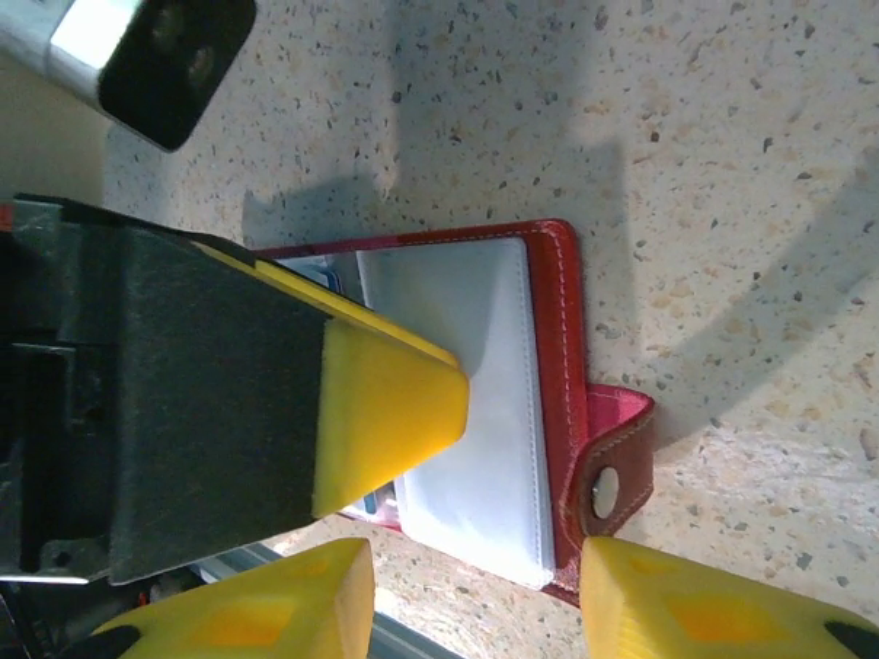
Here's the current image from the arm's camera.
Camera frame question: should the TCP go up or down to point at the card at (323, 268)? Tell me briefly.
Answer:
Up, in the camera frame.
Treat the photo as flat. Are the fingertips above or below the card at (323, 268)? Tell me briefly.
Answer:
In the photo, the fingertips are below the card at (323, 268).
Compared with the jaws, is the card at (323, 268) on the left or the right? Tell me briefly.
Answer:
Should be left.
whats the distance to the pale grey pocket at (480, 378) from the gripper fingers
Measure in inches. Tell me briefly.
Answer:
Something like 2.7 inches.
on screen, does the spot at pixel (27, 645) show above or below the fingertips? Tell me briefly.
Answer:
In the image, the spot at pixel (27, 645) is below the fingertips.
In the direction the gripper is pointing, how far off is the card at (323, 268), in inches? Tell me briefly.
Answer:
Around 4.6 inches to go.
